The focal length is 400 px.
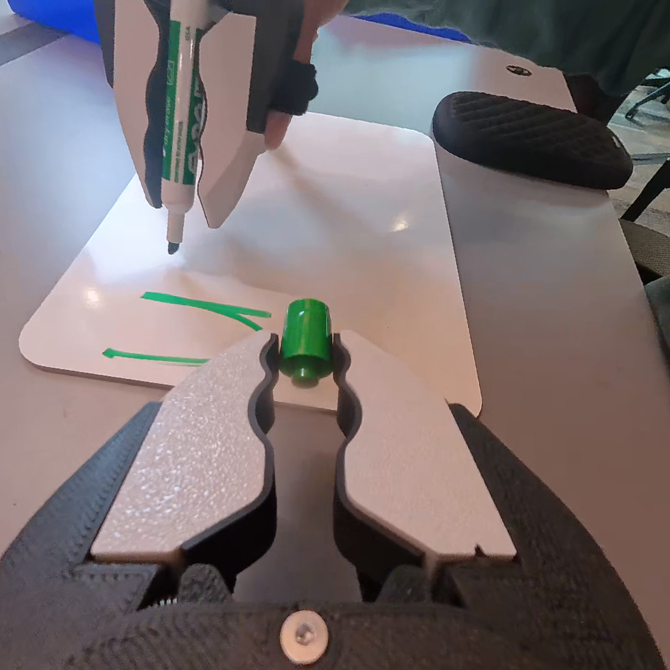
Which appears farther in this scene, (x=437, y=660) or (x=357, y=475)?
(x=357, y=475)

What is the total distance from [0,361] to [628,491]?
0.297 m

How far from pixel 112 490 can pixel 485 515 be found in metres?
0.067

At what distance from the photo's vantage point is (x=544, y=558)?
0.063 m

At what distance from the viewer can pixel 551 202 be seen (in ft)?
1.190

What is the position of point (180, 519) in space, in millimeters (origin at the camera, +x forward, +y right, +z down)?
(64, -27, 32)

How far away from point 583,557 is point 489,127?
405 mm

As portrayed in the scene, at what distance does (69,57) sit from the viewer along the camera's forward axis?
0.397 meters

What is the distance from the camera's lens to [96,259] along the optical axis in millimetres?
225

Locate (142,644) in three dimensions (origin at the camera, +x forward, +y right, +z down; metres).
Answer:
(0.044, -0.024, 0.038)

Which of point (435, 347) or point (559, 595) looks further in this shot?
point (435, 347)

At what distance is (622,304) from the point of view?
0.285 meters

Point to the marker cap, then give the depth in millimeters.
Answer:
(306, 340), 126 millimeters

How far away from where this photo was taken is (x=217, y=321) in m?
0.211

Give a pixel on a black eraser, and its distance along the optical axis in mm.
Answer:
(532, 139), 388 mm

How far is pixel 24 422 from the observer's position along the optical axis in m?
0.158

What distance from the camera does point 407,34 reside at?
0.628 meters

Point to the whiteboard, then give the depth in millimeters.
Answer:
(346,216), 296 millimeters

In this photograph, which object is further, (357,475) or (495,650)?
(357,475)

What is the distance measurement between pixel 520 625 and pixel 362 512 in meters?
0.026
